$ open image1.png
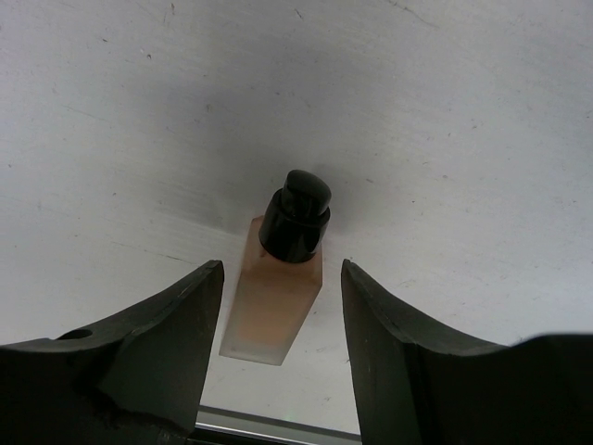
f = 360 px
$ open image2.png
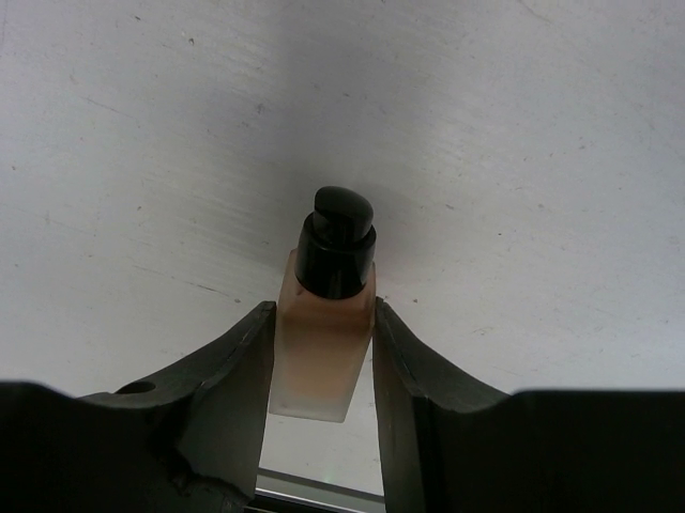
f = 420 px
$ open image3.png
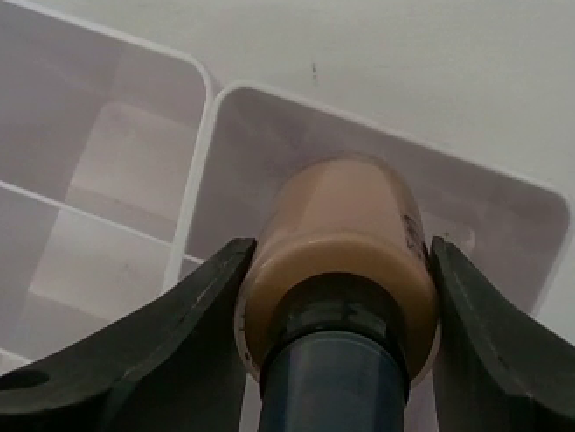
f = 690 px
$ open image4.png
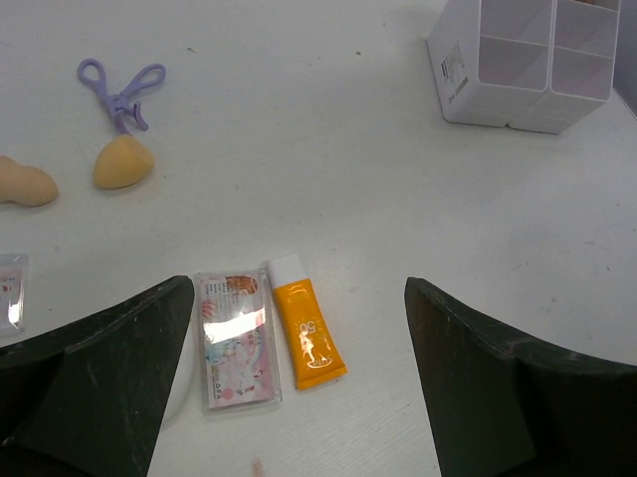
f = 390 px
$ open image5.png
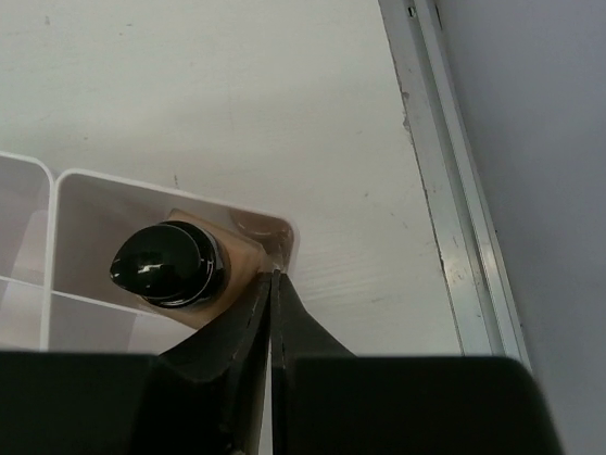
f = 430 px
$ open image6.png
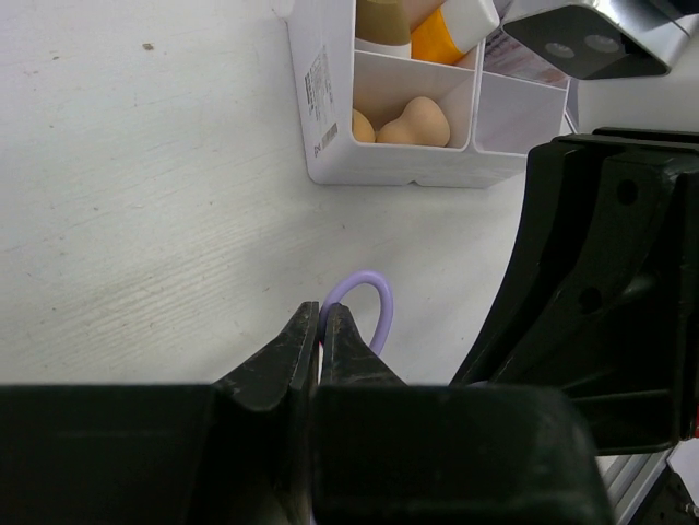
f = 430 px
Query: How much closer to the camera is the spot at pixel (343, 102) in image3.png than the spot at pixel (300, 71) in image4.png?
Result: 156mm.
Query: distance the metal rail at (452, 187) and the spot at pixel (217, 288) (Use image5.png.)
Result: 256mm.
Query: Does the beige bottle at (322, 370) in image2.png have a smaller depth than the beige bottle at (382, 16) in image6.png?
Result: Yes.
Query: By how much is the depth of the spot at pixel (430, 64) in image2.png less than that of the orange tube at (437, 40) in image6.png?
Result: 175mm.
